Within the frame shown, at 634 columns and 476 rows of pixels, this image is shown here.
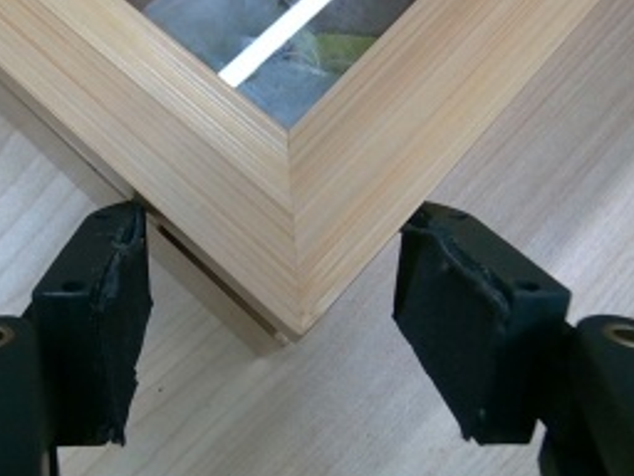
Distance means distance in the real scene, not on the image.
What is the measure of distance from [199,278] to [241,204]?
0.248 ft

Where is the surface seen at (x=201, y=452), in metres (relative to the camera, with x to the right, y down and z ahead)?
(-0.036, 0.066, 0.160)

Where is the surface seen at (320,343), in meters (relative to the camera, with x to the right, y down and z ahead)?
(0.001, 0.034, 0.175)

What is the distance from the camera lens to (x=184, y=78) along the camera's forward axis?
109 mm

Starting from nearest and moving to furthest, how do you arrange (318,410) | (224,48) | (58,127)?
(58,127) → (224,48) → (318,410)

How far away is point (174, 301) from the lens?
0.560 feet

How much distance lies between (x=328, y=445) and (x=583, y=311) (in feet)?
0.313

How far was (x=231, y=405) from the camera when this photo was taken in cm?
16.5

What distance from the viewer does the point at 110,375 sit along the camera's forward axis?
0.079 metres

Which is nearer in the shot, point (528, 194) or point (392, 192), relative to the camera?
point (392, 192)

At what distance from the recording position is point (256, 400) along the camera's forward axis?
167mm

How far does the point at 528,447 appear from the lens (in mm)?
176

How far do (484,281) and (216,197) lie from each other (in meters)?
0.050

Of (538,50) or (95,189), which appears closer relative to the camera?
(538,50)

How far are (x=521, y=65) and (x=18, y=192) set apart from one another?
0.505 feet

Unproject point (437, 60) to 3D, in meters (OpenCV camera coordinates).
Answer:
(0.022, -0.033, 0.104)

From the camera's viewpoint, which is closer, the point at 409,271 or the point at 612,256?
the point at 409,271

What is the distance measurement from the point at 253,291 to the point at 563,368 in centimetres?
5.1

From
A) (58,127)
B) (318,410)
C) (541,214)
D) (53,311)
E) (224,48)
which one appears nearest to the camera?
(53,311)

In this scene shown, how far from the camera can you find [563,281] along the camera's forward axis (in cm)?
19.2

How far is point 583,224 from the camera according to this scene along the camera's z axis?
7.86 inches

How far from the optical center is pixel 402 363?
6.99 inches
